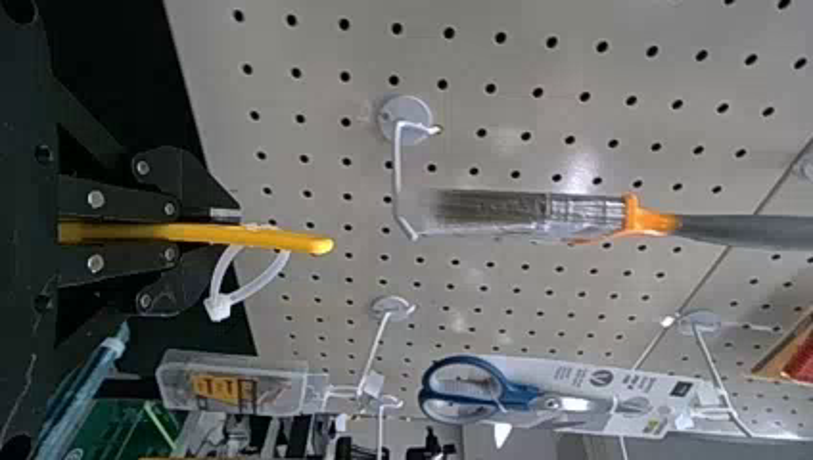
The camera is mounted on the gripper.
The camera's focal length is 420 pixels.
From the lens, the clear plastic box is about 288 millimetres away.
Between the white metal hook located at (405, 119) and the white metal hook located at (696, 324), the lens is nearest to the white metal hook located at (405, 119).
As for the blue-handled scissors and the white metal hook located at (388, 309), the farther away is the white metal hook.
